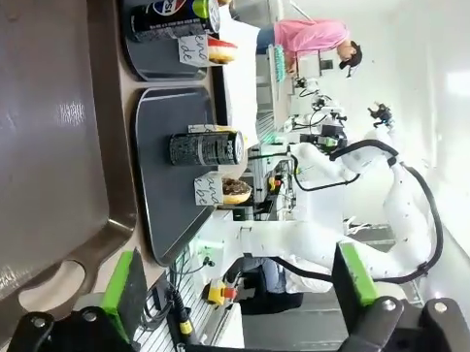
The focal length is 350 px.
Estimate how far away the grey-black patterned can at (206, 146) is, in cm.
55.2
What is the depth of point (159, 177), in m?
0.518
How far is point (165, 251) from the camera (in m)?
0.514
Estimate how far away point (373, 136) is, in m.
1.037
